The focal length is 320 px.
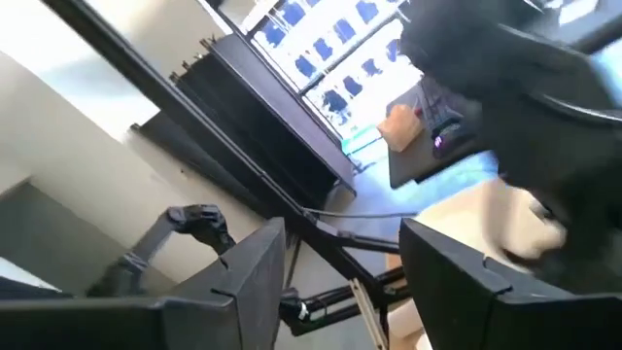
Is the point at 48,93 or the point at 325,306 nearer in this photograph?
the point at 325,306

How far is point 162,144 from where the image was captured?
302.0 cm

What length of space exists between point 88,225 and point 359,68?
3.193 m

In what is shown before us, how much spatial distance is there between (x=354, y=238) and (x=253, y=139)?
2.374 m

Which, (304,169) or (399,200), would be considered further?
(304,169)

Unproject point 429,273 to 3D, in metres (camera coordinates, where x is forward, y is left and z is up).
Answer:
(0.083, -0.030, -0.026)

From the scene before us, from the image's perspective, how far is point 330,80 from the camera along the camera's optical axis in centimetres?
340.2

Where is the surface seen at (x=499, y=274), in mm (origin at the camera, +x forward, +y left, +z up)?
(66, -38, -21)

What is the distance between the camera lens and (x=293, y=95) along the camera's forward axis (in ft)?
10.791

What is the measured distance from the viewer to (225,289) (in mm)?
60

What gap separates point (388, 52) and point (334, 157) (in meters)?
1.241

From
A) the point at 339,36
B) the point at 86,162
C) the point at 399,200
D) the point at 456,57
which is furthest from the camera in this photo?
the point at 339,36

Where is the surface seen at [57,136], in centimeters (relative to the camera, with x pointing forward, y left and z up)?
(266.5, 222.3, 33.2)

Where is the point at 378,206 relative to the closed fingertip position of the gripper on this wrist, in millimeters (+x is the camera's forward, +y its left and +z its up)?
(2461, -491, -236)

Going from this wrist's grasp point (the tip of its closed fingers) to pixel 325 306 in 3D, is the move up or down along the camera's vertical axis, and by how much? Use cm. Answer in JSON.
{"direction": "down", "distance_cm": 31.7}

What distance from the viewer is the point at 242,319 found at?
6.2 cm

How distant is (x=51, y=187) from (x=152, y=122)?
1.101 meters

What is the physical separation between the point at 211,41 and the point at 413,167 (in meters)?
2.372

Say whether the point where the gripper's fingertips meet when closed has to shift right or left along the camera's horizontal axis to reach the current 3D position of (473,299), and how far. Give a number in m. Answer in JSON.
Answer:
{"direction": "right", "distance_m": 0.022}

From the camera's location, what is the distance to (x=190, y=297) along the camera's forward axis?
0.057 meters

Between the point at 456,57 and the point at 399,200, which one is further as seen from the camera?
the point at 399,200

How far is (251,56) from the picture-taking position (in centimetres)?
303.6

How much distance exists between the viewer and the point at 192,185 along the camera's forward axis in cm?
303.7

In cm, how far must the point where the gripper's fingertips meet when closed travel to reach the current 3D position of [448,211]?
41.0

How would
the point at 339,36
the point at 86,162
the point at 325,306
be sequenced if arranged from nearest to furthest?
1. the point at 325,306
2. the point at 86,162
3. the point at 339,36

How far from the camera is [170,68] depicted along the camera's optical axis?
3201mm

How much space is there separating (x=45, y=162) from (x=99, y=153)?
557mm
